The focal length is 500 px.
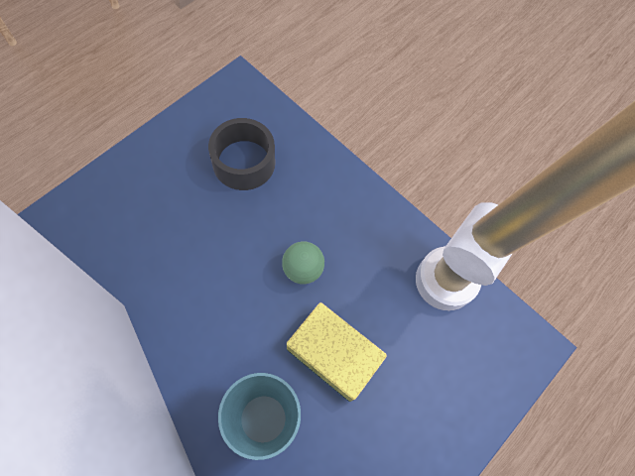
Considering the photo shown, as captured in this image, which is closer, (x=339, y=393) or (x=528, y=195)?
(x=528, y=195)

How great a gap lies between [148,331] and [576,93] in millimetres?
1802

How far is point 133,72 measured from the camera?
1.76m

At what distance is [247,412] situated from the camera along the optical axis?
621 mm

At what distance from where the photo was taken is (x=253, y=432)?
0.61 metres

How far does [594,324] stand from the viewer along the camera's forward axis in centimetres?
152.8

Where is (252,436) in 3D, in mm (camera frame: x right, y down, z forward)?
(-79, 241, 610)

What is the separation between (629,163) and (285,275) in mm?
450

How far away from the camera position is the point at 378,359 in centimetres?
62.0

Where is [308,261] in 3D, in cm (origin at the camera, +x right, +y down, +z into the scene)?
(-1.2, 3.0, 64.4)

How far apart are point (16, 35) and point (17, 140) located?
1.455 feet

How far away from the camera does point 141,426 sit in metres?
0.46

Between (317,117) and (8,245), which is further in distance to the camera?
(317,117)

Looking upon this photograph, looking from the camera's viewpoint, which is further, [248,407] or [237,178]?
[237,178]

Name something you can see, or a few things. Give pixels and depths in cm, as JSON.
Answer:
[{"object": "cup", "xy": [259, 416], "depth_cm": 62.0}, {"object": "sponge", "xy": [335, 352], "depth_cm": 62.0}, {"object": "ball", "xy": [303, 263], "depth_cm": 64.3}]

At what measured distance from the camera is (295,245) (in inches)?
25.96

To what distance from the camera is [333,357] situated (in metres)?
0.62

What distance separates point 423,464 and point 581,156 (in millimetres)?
422
